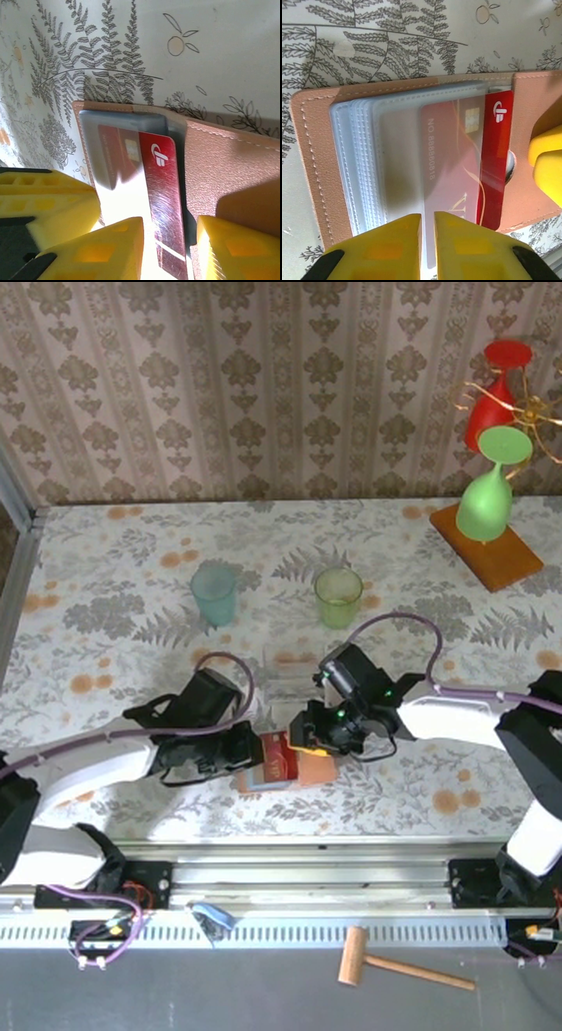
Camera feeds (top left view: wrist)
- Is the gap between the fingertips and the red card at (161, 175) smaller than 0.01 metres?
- nope
